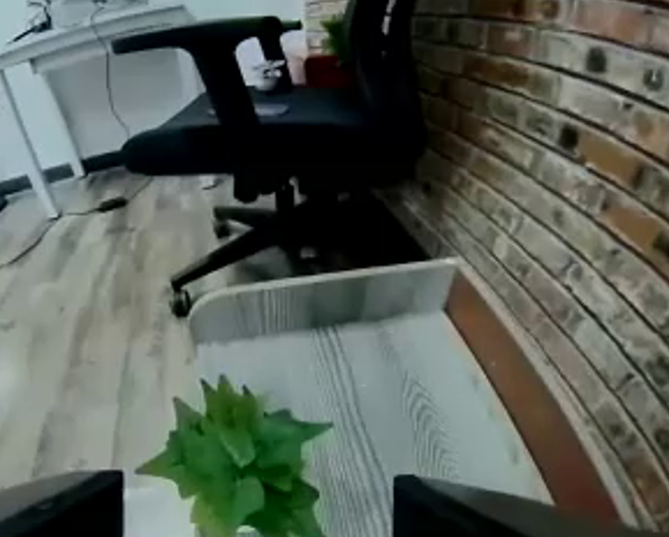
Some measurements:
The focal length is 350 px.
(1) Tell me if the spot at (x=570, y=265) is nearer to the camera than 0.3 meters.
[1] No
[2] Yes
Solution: [1]
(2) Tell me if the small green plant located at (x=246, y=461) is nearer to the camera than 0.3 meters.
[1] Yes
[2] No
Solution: [1]
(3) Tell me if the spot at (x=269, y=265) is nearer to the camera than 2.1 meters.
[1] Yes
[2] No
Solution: [1]
